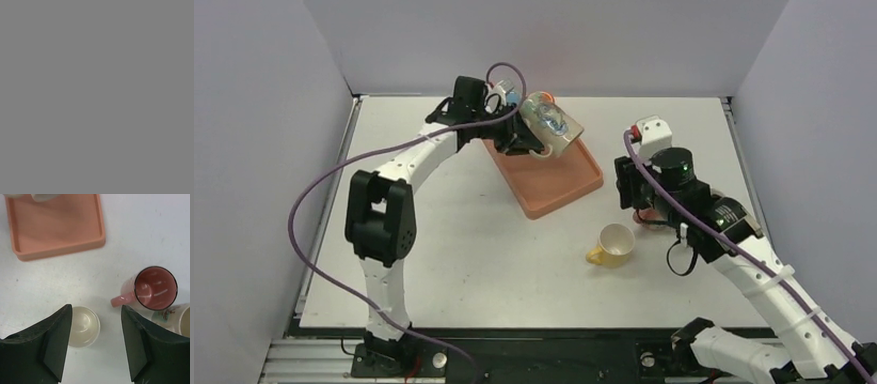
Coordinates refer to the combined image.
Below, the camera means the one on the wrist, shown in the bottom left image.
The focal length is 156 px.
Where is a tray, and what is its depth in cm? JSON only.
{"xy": [55, 229], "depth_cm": 39.7}
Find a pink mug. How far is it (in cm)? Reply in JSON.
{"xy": [154, 289], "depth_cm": 38.9}
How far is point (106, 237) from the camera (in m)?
0.42
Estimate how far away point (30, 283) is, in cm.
38.8
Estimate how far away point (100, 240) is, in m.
0.38
